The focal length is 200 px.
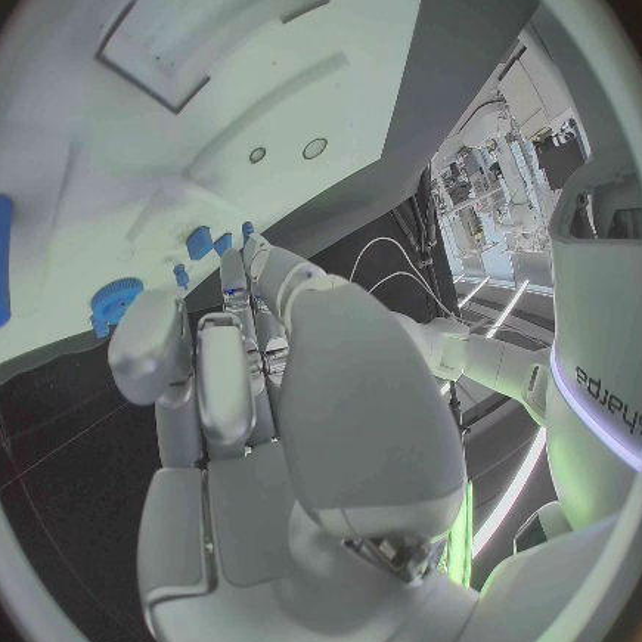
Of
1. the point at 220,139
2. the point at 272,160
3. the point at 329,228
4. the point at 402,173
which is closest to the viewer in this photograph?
the point at 220,139

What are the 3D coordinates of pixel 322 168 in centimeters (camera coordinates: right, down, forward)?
(0.3, -12.4, 18.1)

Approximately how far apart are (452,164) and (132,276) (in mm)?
3995

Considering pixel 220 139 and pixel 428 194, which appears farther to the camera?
pixel 428 194

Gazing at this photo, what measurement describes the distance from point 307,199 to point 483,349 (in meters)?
0.436

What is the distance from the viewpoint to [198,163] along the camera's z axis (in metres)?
0.092

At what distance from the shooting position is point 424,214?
2.001ft

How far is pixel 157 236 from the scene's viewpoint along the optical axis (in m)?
0.124

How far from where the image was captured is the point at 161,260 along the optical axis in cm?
15.6

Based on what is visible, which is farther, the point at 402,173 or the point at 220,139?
the point at 402,173

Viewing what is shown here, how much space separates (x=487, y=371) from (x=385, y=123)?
0.432m

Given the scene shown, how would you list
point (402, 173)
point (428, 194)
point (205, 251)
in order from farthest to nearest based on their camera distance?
point (428, 194)
point (402, 173)
point (205, 251)

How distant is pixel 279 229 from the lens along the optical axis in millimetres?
290

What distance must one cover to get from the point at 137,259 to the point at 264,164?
0.130m

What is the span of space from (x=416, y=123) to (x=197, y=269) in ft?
1.024

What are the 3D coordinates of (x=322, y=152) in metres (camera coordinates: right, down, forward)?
(0.003, -0.118, 0.153)

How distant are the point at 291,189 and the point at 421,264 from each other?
0.597 m

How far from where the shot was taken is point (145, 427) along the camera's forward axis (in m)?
0.502

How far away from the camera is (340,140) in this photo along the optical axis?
14.9cm

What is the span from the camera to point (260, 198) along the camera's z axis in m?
0.170

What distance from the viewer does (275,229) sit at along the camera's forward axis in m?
0.281

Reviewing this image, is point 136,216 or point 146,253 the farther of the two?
point 146,253

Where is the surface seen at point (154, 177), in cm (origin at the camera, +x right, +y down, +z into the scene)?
(-9.5, -6.6, 7.9)
